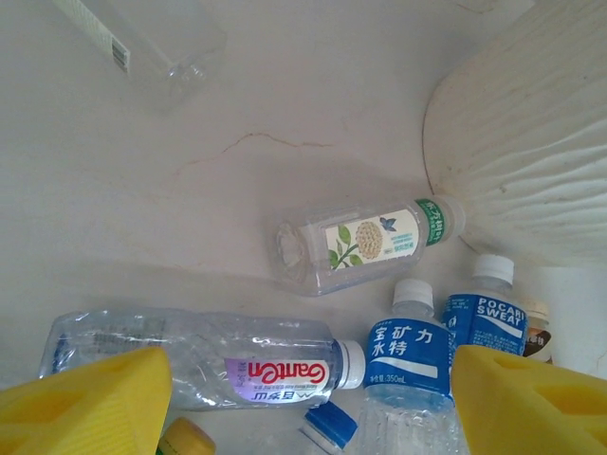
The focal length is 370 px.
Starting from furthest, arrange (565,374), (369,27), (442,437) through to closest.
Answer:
(369,27) > (442,437) > (565,374)

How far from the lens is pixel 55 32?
0.242 m

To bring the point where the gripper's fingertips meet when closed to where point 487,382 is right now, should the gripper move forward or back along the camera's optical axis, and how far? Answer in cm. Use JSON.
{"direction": "back", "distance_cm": 1.8}

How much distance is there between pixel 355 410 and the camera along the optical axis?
28.5 centimetres

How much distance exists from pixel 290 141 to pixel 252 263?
0.102 meters

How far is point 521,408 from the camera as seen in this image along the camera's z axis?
0.064 meters

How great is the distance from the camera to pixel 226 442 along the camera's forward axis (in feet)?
0.806

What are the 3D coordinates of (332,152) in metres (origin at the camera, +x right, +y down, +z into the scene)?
(0.024, -0.063, 0.312)

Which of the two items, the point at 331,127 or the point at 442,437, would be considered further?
the point at 331,127

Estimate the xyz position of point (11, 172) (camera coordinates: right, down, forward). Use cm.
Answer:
(-17.5, -3.3, 22.1)

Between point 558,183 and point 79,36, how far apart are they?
332mm

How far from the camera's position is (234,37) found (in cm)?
29.3

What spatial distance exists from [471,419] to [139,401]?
7.4cm

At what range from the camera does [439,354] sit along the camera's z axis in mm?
246

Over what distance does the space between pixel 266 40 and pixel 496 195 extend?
0.729ft

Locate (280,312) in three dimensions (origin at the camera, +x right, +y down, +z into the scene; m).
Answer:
(-0.017, 0.063, 0.274)

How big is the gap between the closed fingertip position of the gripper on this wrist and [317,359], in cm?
13.8

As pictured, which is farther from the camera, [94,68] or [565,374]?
[94,68]

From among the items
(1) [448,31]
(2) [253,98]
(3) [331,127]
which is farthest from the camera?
(1) [448,31]

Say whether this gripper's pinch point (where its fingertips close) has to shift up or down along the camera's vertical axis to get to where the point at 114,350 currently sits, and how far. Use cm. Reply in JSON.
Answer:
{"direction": "down", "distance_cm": 2.8}

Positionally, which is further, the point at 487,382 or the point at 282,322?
the point at 282,322

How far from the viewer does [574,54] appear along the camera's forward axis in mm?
219

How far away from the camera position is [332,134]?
1.033ft

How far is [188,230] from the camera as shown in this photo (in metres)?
0.257

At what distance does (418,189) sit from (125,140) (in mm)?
245

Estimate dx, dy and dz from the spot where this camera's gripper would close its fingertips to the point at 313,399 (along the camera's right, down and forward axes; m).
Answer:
(0.004, 0.069, 0.130)

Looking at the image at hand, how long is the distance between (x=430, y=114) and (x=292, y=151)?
14.6cm
